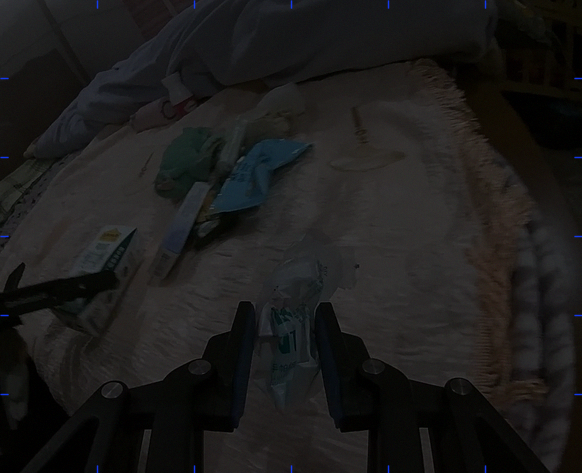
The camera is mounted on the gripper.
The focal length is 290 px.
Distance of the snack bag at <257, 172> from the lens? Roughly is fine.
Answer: 25 cm.
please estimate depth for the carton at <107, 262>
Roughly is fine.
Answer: 22 cm.
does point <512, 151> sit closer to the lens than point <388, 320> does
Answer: No.
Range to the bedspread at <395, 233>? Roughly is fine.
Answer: 18 cm.
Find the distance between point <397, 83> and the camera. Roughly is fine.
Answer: 28 cm.
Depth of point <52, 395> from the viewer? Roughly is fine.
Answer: 19 cm.
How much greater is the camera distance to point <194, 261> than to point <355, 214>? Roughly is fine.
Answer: 4 cm.
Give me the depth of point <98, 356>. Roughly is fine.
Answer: 20 cm.
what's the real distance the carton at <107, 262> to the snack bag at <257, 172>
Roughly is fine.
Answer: 16 cm.
